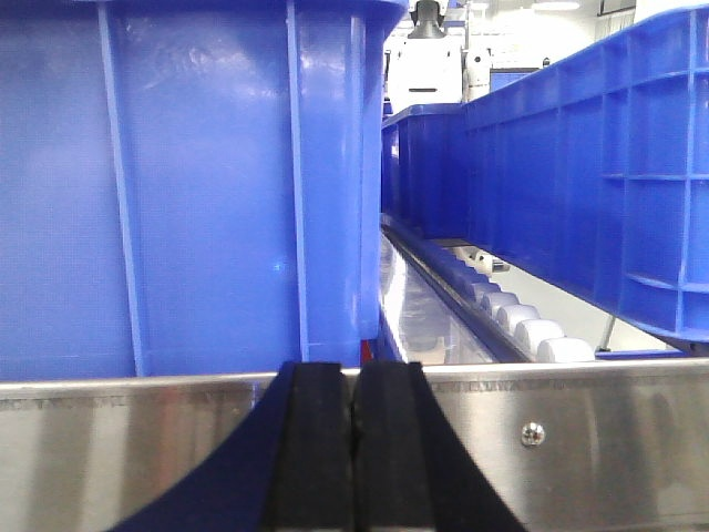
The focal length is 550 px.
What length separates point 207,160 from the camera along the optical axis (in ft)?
0.694

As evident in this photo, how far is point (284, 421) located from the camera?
9.0 cm

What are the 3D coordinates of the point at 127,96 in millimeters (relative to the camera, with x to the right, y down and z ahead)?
(-82, -55, 205)

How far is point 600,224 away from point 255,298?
21.8 centimetres

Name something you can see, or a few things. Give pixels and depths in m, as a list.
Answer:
- steel rail [620, 443]: 0.227 m
- blue crate wall [189, 188]: 0.216 m

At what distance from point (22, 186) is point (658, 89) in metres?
0.304

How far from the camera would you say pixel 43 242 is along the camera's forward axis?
0.745ft

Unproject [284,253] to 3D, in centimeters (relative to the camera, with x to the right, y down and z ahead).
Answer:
(-2.5, 0.5, 22.9)

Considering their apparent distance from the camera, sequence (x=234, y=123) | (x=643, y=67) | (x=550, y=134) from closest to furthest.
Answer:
(x=234, y=123)
(x=643, y=67)
(x=550, y=134)

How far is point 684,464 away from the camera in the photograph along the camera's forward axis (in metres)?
0.236

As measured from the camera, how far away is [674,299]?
0.870ft

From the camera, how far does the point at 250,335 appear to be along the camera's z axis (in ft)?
0.804

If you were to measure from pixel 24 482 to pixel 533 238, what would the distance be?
0.371m

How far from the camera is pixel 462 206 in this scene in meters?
0.646

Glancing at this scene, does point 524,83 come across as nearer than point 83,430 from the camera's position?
No

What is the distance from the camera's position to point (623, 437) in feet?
0.751

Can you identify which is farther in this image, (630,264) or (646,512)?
(630,264)

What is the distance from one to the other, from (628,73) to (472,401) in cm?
20.0
